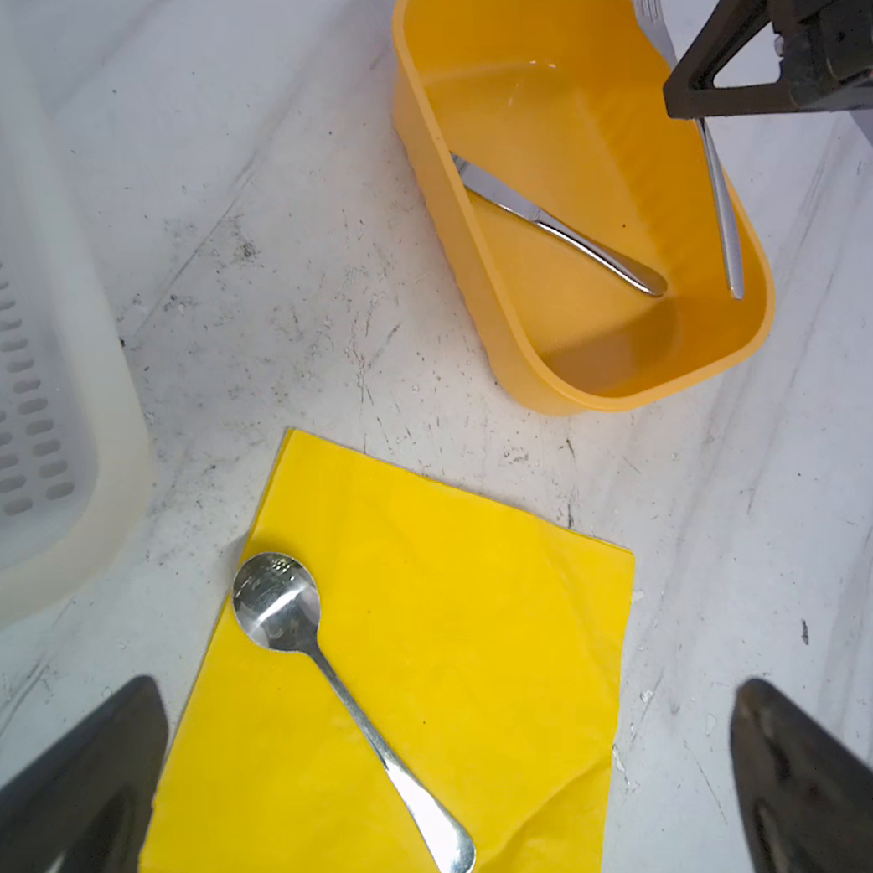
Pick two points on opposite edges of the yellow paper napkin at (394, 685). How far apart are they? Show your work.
Real span ≈ 20.3 cm
Edge pixels: (201, 663), (618, 711)
Apparent span = √((618 - 201)² + (711 - 663)²) = 420 px
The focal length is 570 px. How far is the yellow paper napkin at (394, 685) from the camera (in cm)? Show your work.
Distance from the camera = focal length × real span / apparent span = 570 × 20.3 / 420 = 27.6 cm
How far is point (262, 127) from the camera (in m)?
0.322
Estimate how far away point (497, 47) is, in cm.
36.2
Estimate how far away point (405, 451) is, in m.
0.298
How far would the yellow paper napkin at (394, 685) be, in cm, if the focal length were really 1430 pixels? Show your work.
Distance from the camera = focal length × real span / apparent span = 1430 × 20.3 / 420 = 69.1 cm
